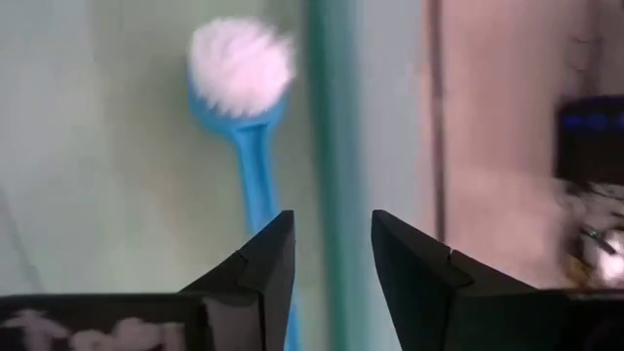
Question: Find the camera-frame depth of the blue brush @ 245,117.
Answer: The camera is 4.8 in from the blue brush @ 245,117.

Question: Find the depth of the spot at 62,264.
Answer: The camera is 4.8 in from the spot at 62,264.

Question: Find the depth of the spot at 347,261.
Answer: The camera is 7.4 in from the spot at 347,261.

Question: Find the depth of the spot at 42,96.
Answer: The camera is 4.5 in from the spot at 42,96.

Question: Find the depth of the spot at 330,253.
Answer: The camera is 7.1 in from the spot at 330,253.

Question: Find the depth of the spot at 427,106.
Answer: The camera is 8.3 in from the spot at 427,106.

